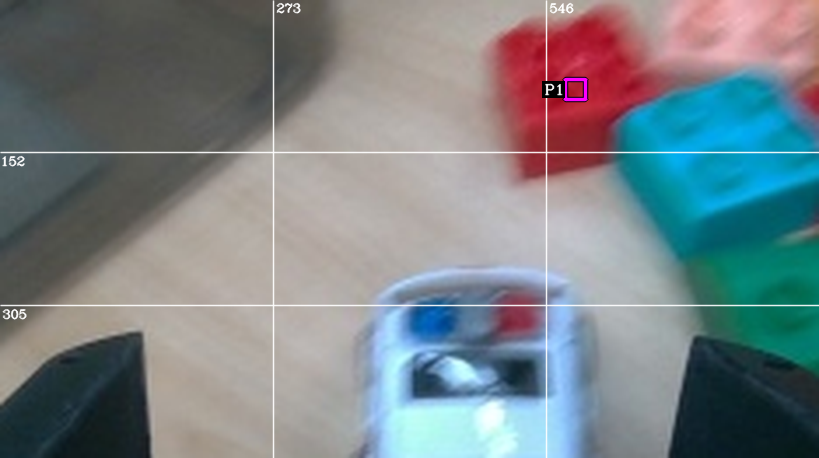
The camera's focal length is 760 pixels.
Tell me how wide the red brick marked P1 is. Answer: approximately 3.4 cm
